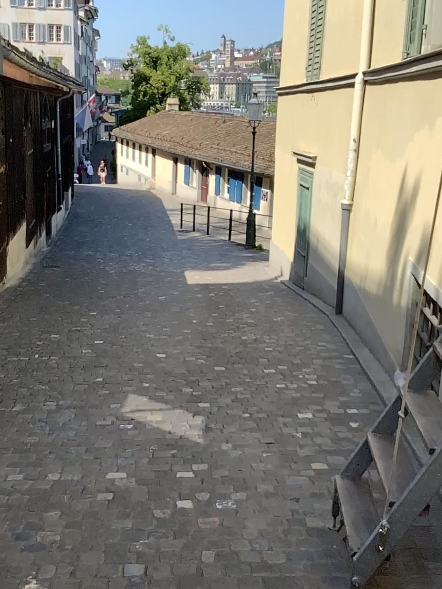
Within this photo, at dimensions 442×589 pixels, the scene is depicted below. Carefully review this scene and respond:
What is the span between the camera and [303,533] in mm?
3169

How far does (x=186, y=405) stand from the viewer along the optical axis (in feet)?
16.3

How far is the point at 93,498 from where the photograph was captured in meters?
3.48

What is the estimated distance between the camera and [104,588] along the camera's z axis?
2.70 m

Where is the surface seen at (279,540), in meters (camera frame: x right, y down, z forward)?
(0.25, 1.03, 3.11)

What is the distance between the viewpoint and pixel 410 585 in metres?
2.76

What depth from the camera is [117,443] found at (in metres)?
4.24

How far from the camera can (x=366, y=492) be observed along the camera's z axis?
3142 millimetres

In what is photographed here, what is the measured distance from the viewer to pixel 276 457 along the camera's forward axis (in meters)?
4.05

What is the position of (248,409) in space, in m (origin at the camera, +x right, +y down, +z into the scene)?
(0.18, 0.76, 4.89)

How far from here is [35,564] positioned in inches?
113
